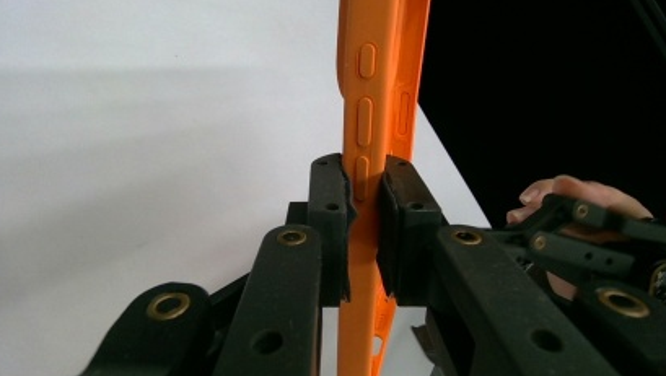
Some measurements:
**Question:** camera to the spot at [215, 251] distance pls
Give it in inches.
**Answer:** 8 in

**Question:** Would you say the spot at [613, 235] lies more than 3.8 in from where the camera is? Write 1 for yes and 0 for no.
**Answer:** 1

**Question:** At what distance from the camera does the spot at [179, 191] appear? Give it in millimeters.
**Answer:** 205 mm

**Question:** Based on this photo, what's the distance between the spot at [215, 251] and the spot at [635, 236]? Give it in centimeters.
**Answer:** 21 cm

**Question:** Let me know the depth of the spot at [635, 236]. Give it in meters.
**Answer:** 0.15 m

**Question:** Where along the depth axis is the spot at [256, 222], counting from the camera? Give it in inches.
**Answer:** 9 in

